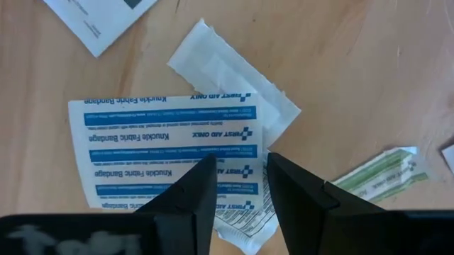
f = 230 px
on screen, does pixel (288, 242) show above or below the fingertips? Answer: below
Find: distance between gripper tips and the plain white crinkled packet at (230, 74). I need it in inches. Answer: 1.7 inches
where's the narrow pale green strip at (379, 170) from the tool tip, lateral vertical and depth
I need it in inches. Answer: right by 2.5 inches; down by 0.1 inches; forward by 0.0 inches
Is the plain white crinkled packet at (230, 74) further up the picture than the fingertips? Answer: yes
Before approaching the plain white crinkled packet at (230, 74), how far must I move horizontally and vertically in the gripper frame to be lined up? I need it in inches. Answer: left by 0.3 inches; up by 1.6 inches
